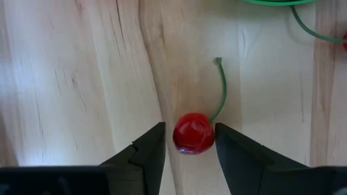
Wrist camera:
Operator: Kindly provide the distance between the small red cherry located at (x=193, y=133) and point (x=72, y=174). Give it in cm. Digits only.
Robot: 7.2
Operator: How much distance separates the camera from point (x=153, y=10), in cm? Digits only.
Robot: 10.5
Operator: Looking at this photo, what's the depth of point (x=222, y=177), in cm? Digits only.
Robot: 12.4
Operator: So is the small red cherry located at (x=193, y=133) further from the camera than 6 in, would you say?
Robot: No
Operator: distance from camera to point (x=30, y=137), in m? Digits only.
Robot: 0.125
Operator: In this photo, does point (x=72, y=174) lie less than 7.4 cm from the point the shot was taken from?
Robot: Yes
